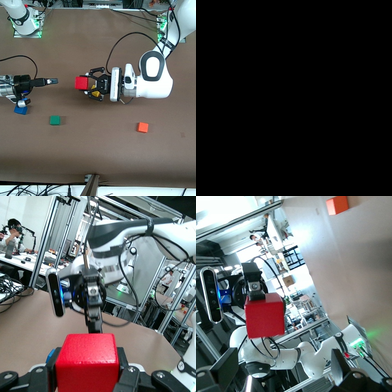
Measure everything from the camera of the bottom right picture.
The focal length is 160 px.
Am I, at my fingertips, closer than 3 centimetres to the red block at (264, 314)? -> Nope
